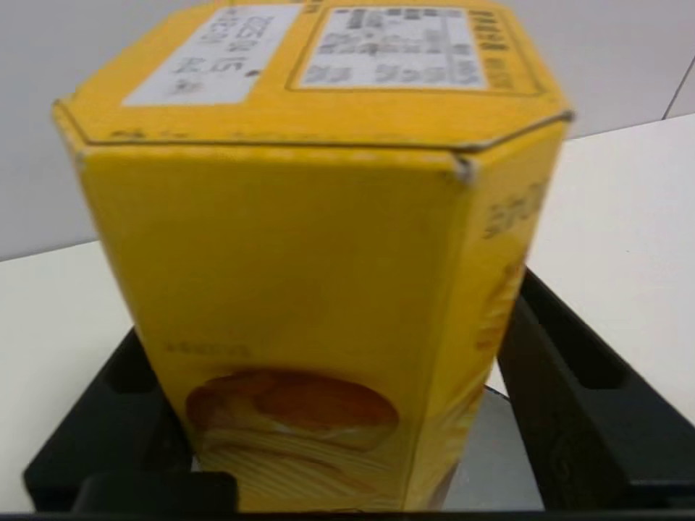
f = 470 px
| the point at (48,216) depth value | 33.9 centimetres |
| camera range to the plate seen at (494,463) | 23.3 centimetres |
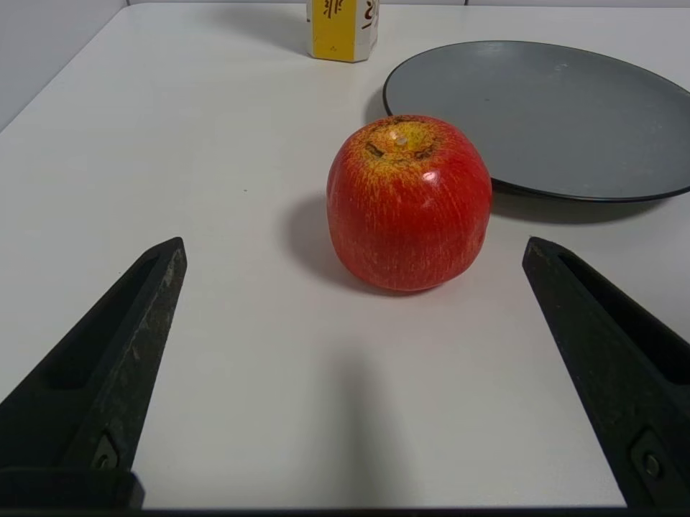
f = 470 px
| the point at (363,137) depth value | 20.6 centimetres |
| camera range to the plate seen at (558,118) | 34.9 centimetres |
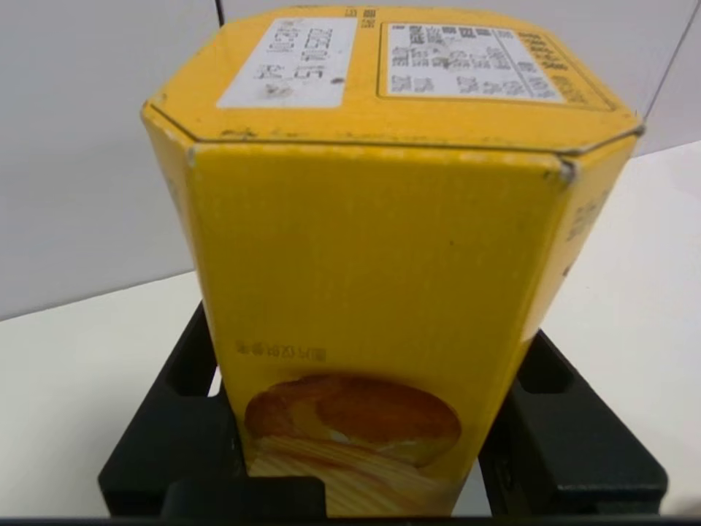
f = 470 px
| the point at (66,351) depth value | 35.7 centimetres |
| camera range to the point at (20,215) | 32.2 centimetres |
